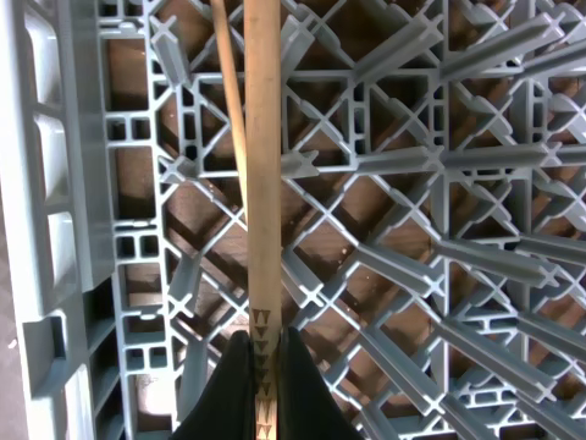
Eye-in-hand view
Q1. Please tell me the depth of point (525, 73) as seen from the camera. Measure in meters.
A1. 0.251 meters

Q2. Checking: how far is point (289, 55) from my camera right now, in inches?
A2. 6.6 inches

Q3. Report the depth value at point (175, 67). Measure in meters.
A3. 0.183 meters

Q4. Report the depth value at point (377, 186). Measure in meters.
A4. 0.259 meters

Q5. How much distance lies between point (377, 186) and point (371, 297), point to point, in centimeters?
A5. 7.4 centimeters

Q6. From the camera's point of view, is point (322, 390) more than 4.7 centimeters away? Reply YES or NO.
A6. YES

